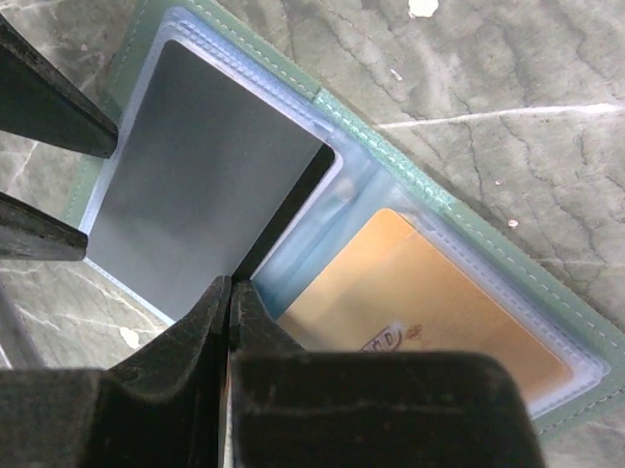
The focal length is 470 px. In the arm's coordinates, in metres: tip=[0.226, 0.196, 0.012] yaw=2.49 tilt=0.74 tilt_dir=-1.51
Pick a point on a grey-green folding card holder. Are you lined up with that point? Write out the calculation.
Grey-green folding card holder: pixel (594, 337)
Spot straight below the gripper: (250, 277)
Gap right in the picture ≈ 0.092 m
Gap up in the picture ≈ 0.008 m (as if seen from straight overhead; perspective puts the point's pixel below the landing spot)
Picture right, in the arm's axes = (cos(yaw), sin(yaw)) = (cos(2.49), sin(2.49)) = (-0.795, 0.606)
Picture up, in the arm's axes = (-sin(yaw), cos(yaw)) = (-0.606, -0.795)
Move = gap right * picture right + gap up * picture up = 0.092 * (-0.795, 0.606) + 0.008 * (-0.606, -0.795) = (-0.078, 0.049) m
Target = tip + move = (0.226, 0.196) + (-0.078, 0.049) = (0.148, 0.245) m
Distance to move = sqrt((-0.078)^2 + 0.049^2) = 0.092 m
Lined up (within 0.02 m)? 0.092 >= 0.02, so no
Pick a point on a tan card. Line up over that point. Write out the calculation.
Tan card: pixel (390, 293)
Spot straight below the gripper: (250, 277)
Gap right in the picture ≈ 0.048 m
Gap up in the picture ≈ 0.011 m (as if seen from straight overhead; perspective puts the point's pixel below the landing spot)
Picture right, in the arm's axes = (cos(yaw), sin(yaw)) = (cos(2.49), sin(2.49)) = (-0.795, 0.606)
Picture up, in the arm's axes = (-sin(yaw), cos(yaw)) = (-0.606, -0.795)
Move = gap right * picture right + gap up * picture up = 0.048 * (-0.795, 0.606) + 0.011 * (-0.606, -0.795) = (-0.045, 0.020) m
Target = tip + move = (0.226, 0.196) + (-0.045, 0.020) = (0.181, 0.216) m
Distance to move = sqrt((-0.045)^2 + 0.020^2) = 0.049 m
Lined up to begin with (within 0.02 m)? 0.049 >= 0.02, so no
